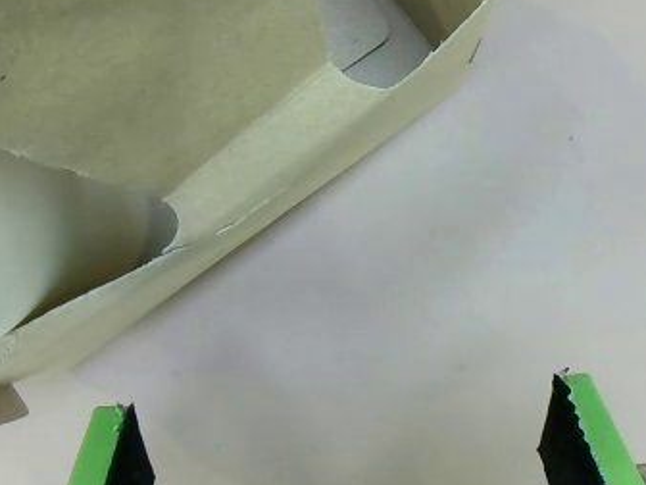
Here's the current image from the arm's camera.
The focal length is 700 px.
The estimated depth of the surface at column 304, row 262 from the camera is 24.2 centimetres.
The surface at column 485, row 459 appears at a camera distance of 23.2 centimetres.
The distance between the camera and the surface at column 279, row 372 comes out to 24.1 centimetres.
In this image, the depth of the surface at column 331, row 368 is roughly 23.9 centimetres.
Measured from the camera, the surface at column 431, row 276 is 23.7 centimetres away.
